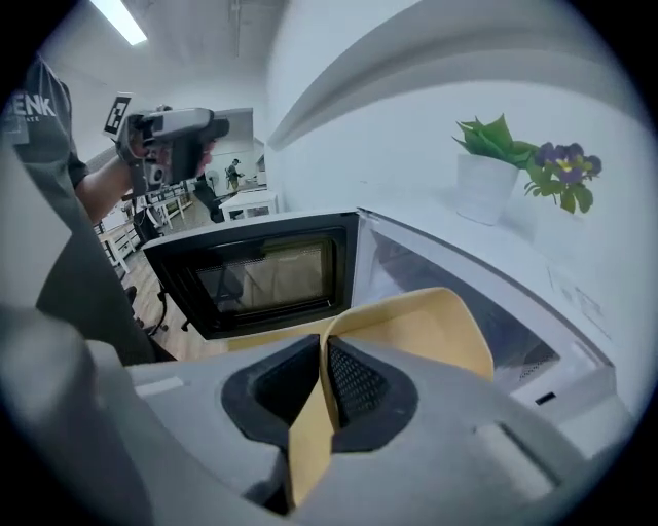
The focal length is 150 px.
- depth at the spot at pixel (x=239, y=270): 9.1 inches
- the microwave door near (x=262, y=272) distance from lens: 9.8 inches
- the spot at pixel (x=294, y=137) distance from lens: 48.6 inches
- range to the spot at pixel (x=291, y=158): 58.2 inches
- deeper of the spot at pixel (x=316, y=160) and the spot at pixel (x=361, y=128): the spot at pixel (x=316, y=160)
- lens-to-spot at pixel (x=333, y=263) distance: 11.1 inches
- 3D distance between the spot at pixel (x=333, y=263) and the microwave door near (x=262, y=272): 4.9 inches
